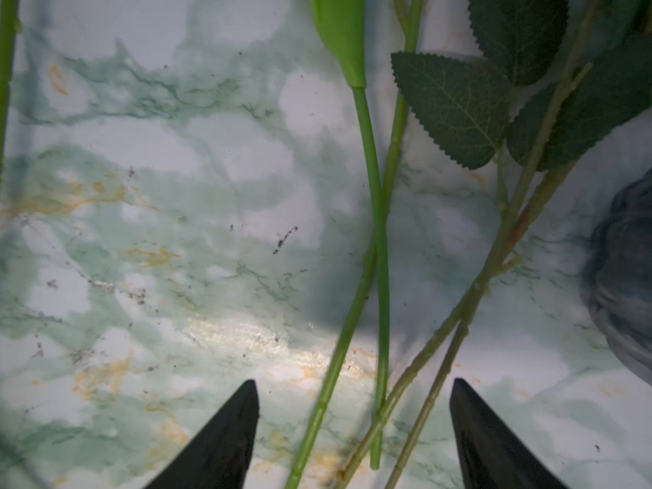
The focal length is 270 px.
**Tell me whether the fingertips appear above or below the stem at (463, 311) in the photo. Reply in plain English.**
In the photo, the fingertips are below the stem at (463, 311).

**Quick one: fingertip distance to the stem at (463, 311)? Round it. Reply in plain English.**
The stem at (463, 311) sits 3 in from the gripper's fingertips.

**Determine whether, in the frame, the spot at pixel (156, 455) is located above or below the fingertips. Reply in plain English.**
In the frame, the spot at pixel (156, 455) is below the fingertips.

